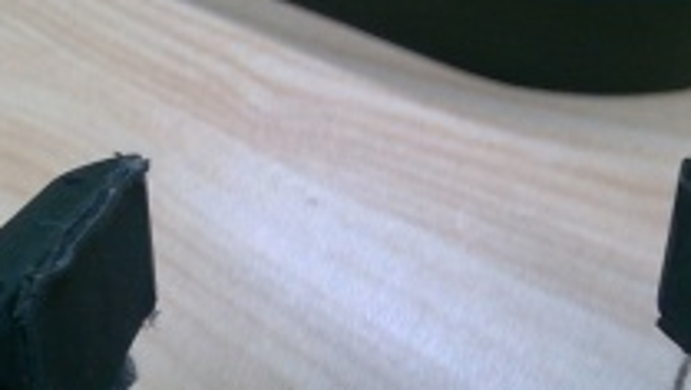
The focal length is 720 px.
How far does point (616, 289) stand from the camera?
141mm

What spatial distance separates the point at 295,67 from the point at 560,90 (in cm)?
6.6

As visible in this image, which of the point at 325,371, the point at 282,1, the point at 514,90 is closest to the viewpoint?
the point at 325,371

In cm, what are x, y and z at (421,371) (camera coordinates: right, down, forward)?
(1.4, 3.2, 13.2)

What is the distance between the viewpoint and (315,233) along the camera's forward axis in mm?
152

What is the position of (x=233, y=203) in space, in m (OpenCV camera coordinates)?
(-0.025, 0.002, 0.158)

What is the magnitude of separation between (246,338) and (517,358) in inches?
2.00

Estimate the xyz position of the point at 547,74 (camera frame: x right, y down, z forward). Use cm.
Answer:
(4.8, -2.9, 17.1)

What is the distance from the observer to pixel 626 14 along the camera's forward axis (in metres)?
0.153

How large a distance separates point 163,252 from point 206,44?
66 mm

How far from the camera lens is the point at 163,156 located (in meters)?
0.167

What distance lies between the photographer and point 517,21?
0.531 feet

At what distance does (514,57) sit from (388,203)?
4.8 centimetres

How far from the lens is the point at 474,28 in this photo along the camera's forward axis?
168 millimetres

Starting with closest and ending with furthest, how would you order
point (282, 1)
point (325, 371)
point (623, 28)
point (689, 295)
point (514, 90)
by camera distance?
1. point (689, 295)
2. point (325, 371)
3. point (623, 28)
4. point (514, 90)
5. point (282, 1)

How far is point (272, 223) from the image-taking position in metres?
0.154

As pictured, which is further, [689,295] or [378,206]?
[378,206]

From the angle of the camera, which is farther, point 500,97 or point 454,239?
point 500,97

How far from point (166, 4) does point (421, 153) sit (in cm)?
9.0

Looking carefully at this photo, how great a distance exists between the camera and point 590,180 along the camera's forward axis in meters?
0.158

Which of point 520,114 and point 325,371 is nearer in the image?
point 325,371

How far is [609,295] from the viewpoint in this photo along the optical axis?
0.460 feet

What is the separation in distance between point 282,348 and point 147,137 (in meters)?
0.066
